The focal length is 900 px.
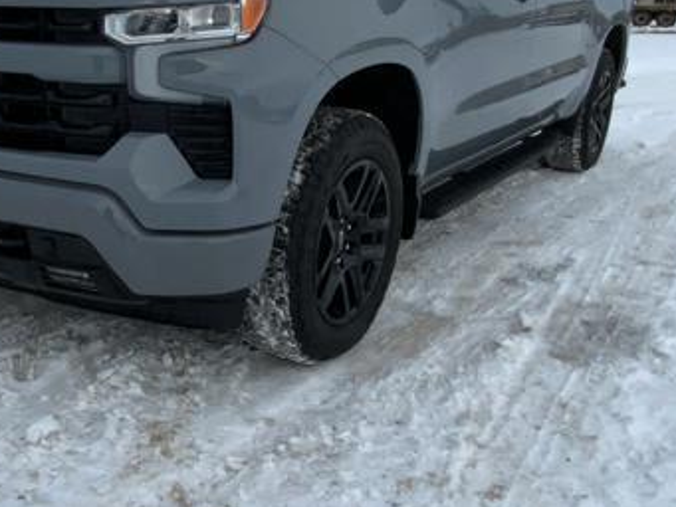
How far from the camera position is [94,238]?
2.35 metres

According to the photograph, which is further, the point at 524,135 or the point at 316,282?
the point at 524,135

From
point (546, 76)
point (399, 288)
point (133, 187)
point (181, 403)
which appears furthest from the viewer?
point (546, 76)

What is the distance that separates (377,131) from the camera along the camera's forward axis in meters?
3.04

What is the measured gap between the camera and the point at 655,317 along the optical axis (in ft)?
12.0

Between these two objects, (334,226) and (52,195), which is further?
(334,226)

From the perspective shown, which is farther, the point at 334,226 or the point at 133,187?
the point at 334,226

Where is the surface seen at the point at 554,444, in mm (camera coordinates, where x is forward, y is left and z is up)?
(2700, -613, -550)

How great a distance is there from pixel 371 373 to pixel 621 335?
40.4 inches

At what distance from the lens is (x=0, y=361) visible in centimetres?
292

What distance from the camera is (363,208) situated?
3.11 meters

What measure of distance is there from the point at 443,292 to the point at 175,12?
76.4 inches

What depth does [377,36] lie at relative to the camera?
2.92 meters

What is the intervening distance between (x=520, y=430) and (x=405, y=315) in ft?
2.97

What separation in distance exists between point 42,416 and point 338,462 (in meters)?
0.88

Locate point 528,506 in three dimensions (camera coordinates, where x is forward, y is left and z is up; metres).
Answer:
(2.40, -0.48, -0.65)

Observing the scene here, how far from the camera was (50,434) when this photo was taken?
8.28ft

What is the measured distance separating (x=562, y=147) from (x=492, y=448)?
12.3 feet

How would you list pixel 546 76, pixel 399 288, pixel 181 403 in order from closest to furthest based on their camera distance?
pixel 181 403
pixel 399 288
pixel 546 76

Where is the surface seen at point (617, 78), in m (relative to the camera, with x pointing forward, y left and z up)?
(6.58, -1.93, 1.22)

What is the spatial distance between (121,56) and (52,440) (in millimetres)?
1098

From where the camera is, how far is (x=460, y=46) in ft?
11.6

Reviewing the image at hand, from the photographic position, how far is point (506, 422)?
2.82 m
